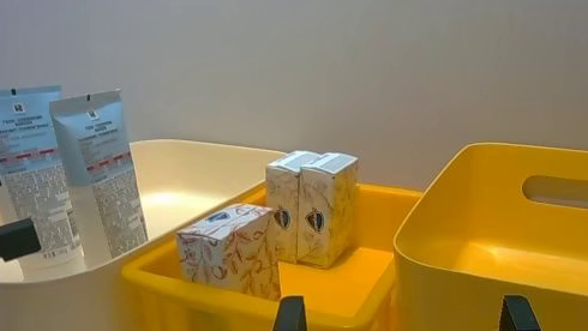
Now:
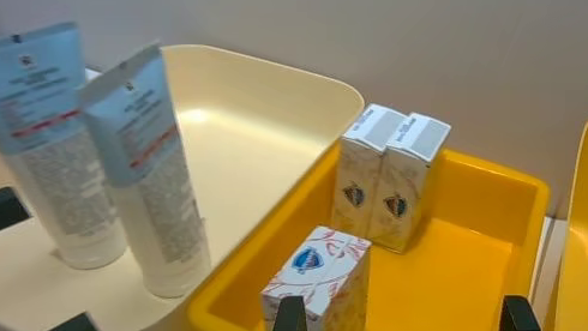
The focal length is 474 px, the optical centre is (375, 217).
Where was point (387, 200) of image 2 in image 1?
[307, 217]
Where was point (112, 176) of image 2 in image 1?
[70, 177]
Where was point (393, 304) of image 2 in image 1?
[315, 300]
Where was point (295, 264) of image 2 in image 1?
[208, 219]
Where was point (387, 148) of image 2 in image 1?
[301, 168]
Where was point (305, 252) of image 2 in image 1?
[218, 214]
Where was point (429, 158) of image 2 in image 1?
[334, 172]
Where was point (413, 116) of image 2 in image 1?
[326, 154]
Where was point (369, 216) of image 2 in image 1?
[295, 235]
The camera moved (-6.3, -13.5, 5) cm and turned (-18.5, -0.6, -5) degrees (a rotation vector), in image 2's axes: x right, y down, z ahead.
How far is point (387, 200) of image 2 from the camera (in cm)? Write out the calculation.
In image 1: (307, 217)
Lens distortion: small
Without the rotation = (307, 217) rotated by (18.5, 0.6, 5) degrees = (316, 52)
Disparity in y = 52 - 200 = -148 px
Pixels from centre = 52 - 217 = -165 px
Depth = (focal length * move down - pixels from centre * move ahead) / disparity = (474 * (-13.5) - (-165) * 5) / (-148) = (-6399 - (-825)) / (-148) = -5574 / (-148) = 37.7 cm
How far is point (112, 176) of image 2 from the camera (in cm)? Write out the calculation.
In image 1: (70, 177)
Lens distortion: small
Without the rotation = (70, 177) rotated by (18.5, 0.6, 5) degrees = (61, -16)
Disparity in y = -16 - 176 = -192 px
Pixels from centre = -16 - 217 = -233 px
Depth = (focal length * move down - pixels from centre * move ahead) / disparity = (474 * (-13.5) - (-233) * 5) / (-192) = (-6399 - (-1165)) / (-192) = -5234 / (-192) = 27.3 cm
